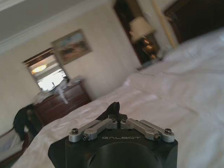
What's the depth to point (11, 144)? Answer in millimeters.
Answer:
Close to 2656 millimeters.
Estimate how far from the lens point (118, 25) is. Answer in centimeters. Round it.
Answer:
Depth: 358 centimeters.
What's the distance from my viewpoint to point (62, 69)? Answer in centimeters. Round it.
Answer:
It's about 337 centimeters away.
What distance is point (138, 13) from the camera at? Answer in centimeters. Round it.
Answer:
Roughly 255 centimeters from the viewpoint.
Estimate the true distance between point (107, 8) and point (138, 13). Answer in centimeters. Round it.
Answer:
Looks like 129 centimeters.
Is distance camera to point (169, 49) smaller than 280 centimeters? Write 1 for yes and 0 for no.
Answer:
1
